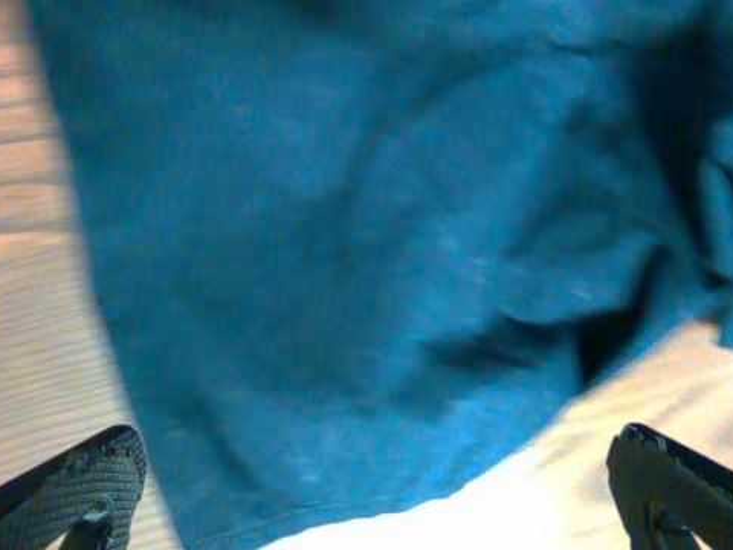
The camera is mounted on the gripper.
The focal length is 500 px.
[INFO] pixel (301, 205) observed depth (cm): 20.9
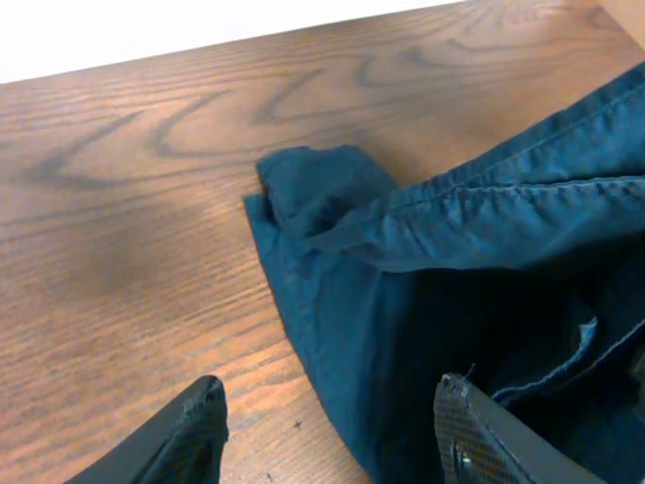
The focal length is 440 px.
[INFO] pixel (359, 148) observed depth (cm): 43.2
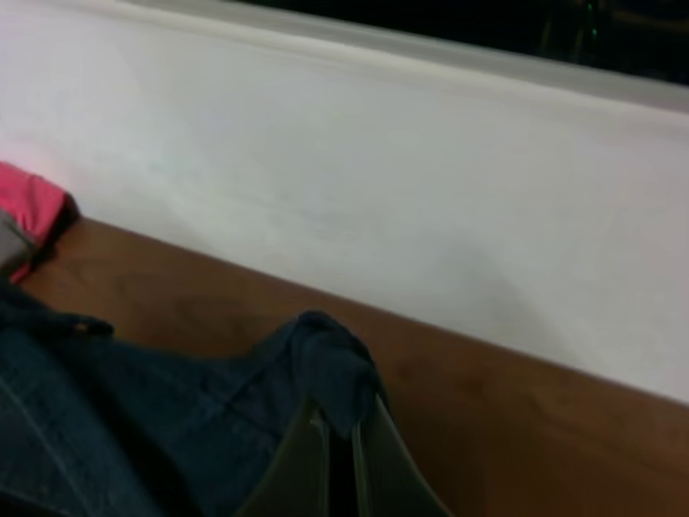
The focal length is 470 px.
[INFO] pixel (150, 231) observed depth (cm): 77.6
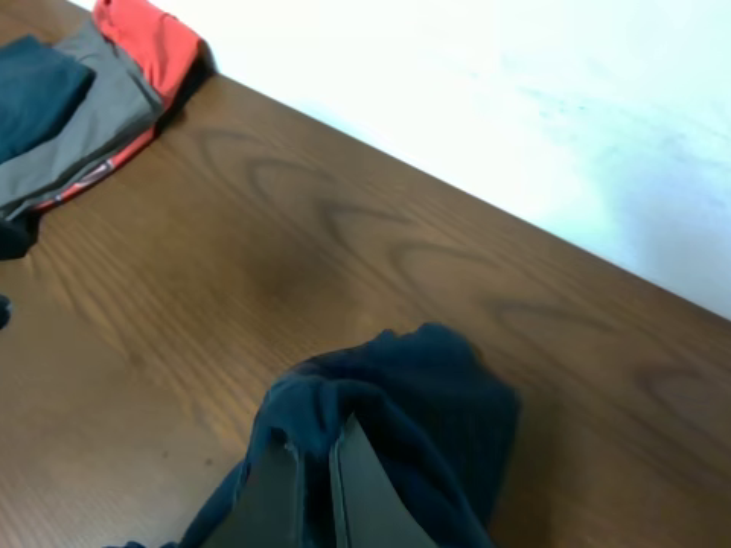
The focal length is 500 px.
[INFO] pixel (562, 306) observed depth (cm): 47.5
